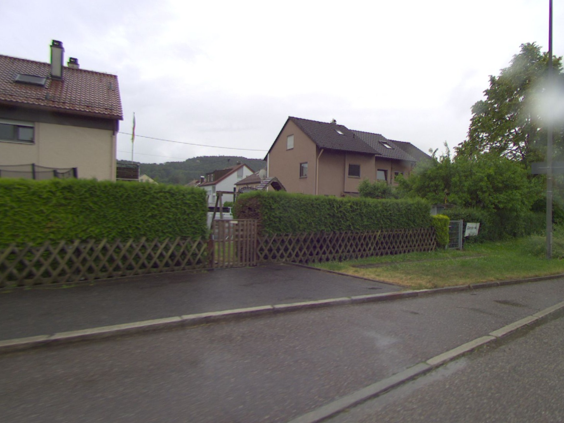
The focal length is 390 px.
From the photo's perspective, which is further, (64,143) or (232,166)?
(232,166)

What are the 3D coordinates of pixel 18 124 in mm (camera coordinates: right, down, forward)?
(-11693, -3711, 18133)

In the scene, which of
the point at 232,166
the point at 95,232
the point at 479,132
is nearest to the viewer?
the point at 95,232

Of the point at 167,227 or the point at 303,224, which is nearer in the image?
the point at 167,227

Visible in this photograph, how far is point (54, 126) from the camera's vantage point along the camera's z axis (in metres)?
18.6

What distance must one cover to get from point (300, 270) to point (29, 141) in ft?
53.2

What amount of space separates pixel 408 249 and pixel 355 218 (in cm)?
309

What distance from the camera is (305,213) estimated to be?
9535 millimetres

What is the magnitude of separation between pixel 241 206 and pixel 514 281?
6.27 m

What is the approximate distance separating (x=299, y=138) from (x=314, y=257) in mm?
25627

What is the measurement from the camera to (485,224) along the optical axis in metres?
14.5

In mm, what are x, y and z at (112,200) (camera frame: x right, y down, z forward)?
(-2940, -189, 6975)

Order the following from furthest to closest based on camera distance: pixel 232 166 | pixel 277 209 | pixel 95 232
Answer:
pixel 232 166 > pixel 277 209 > pixel 95 232

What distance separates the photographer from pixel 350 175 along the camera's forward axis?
32666mm

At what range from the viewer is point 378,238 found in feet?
35.9

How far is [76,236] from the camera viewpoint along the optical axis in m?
6.66

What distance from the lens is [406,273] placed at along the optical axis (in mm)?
7988

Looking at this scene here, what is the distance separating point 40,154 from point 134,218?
14152 mm

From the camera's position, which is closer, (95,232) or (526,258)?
(95,232)

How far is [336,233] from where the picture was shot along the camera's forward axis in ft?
33.0

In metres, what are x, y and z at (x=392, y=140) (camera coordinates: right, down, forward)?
(13.12, -8.06, 44.57)

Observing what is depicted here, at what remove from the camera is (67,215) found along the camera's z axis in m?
6.58

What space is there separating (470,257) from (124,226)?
9.02 metres
